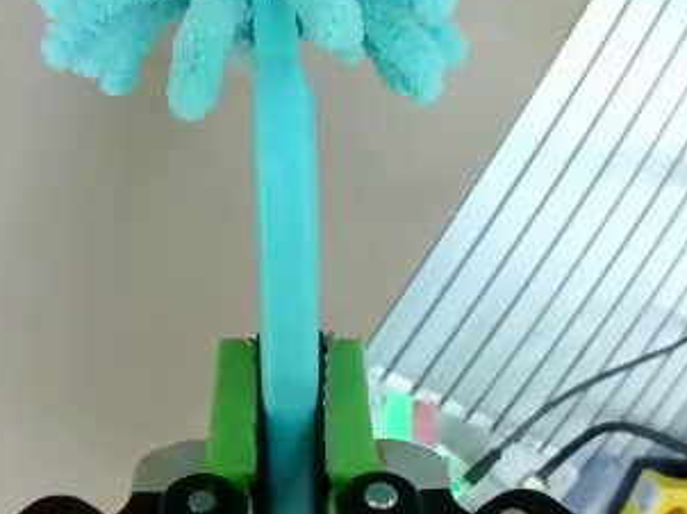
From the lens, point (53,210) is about 0.399 meters away.
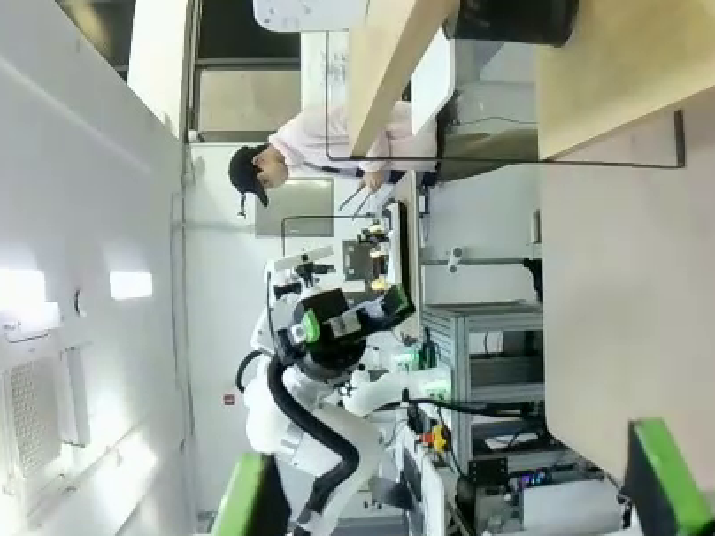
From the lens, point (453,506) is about 2.256 meters away.
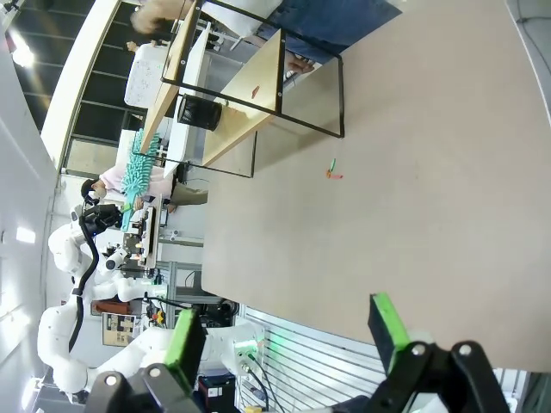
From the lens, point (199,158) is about 2.111 meters away.
